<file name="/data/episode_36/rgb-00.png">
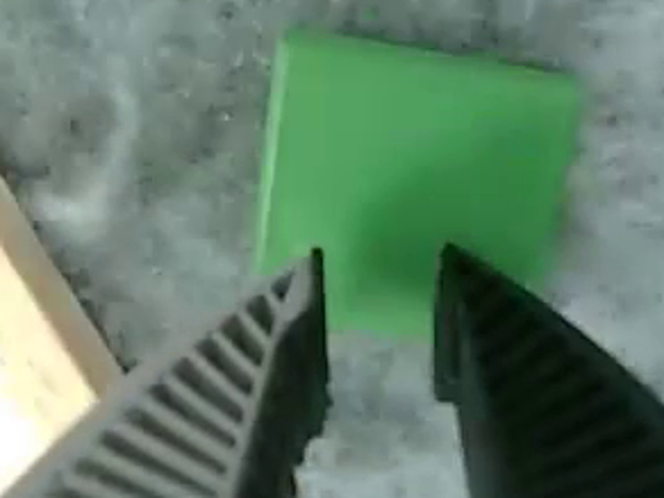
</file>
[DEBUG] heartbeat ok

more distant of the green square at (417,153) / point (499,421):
The green square at (417,153).
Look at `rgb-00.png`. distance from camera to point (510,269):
12.1 cm.
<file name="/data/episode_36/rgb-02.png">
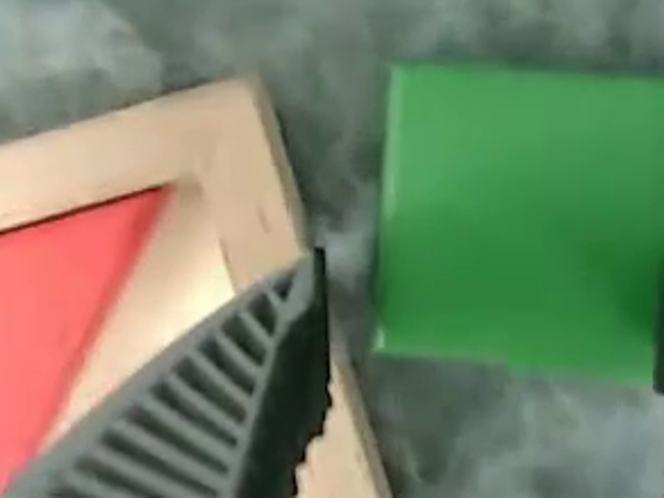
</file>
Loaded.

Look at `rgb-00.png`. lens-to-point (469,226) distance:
12.0 cm.
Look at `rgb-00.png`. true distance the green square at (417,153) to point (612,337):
3.7 cm.
